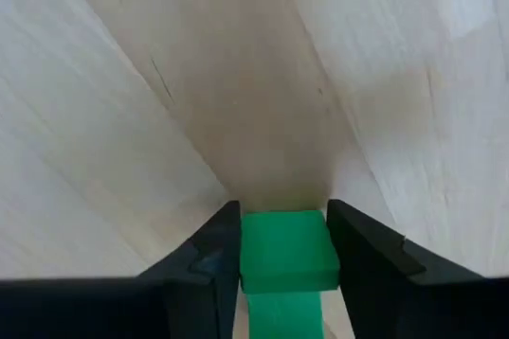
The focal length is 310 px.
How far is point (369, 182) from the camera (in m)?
0.105
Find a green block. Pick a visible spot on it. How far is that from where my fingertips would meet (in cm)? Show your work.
Where the fingertips would meet: at (281, 221), depth ≈ 10.9 cm
Green block: at (288, 258), depth ≈ 9.0 cm
Forward = object depth - fingertip depth = 9.0 - 10.9 = -1.9 cm
Right of the fingertips ≈ 0.0 cm
Down from the fingertips ≈ 0.8 cm
Straight-line distance = √(forward² + right² + down²) = √((-1.9)² + 0.0² + 0.8²) = 2.1 cm
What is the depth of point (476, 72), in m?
0.088
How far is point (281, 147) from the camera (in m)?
0.099
